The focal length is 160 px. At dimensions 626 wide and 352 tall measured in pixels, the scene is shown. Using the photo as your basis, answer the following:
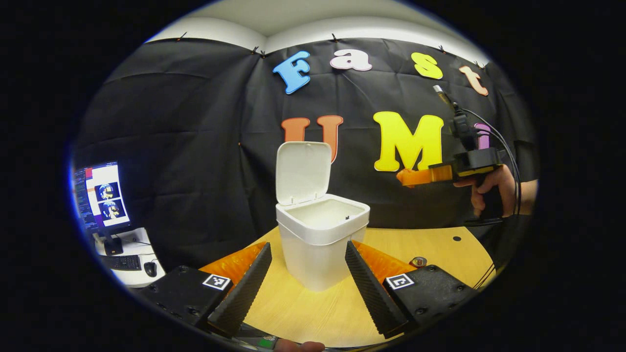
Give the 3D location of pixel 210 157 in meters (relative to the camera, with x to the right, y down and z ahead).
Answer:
(-0.525, -0.134, 0.674)

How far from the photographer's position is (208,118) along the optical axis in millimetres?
621

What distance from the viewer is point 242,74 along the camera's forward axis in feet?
2.271

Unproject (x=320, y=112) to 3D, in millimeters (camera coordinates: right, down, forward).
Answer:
(38, -378, 695)

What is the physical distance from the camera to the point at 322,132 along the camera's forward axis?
0.707 m

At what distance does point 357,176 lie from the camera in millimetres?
684

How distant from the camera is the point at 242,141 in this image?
0.803 m

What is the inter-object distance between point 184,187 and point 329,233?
730 millimetres

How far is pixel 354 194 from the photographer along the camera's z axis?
0.705 metres

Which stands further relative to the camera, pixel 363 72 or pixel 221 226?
pixel 221 226

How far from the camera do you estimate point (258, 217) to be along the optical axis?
0.907 m

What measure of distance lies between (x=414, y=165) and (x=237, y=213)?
0.971m

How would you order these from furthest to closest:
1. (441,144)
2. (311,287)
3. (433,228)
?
1. (433,228)
2. (441,144)
3. (311,287)

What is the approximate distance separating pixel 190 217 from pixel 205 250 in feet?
0.805

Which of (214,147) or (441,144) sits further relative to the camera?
(214,147)

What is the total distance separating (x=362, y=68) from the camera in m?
0.569

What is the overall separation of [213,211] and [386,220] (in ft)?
2.954

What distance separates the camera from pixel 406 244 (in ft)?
1.781

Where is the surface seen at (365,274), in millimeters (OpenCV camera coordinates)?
(37, 74, 86)

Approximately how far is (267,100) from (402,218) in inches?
39.73

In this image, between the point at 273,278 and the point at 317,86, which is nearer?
the point at 273,278

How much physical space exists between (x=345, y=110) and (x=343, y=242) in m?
0.628

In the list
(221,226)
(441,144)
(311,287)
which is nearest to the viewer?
(311,287)
